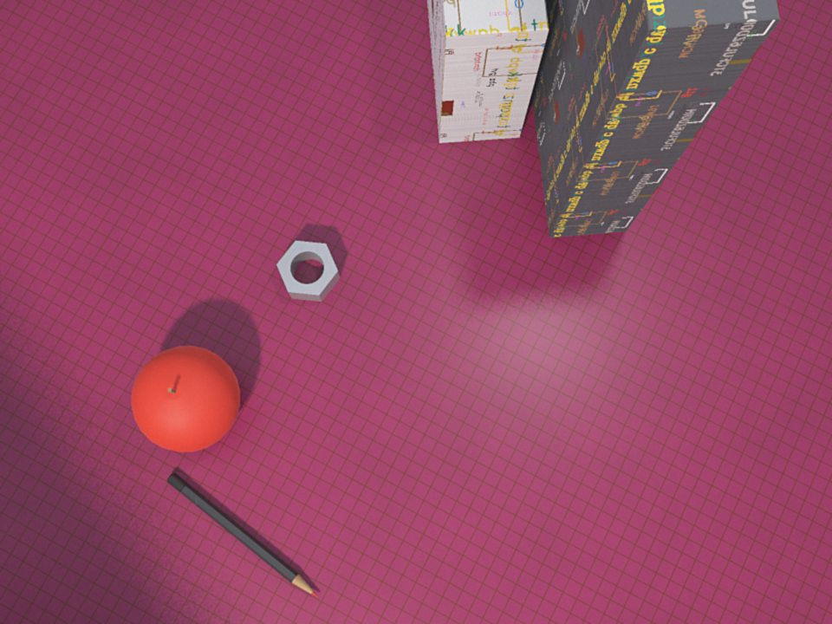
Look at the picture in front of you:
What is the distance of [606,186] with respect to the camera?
58.5 centimetres

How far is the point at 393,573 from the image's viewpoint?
632 mm

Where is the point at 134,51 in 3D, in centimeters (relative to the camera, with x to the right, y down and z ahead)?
(-22.0, -20.4, 71.9)

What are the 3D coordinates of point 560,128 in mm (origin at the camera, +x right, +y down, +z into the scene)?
(96, -121, 607)

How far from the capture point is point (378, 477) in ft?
2.120

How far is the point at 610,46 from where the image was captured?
0.459 metres

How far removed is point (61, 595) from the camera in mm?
629

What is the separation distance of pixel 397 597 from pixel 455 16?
1.256 ft

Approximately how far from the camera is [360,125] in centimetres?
70.5

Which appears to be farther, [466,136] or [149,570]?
[466,136]

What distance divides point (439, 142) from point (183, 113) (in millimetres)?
199

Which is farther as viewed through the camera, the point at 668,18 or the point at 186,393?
the point at 186,393

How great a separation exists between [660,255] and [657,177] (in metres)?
0.119

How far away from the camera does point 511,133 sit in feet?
2.274

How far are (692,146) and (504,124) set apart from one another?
0.486 feet

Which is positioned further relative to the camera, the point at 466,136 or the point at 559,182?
the point at 466,136

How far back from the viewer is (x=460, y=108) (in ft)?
2.116
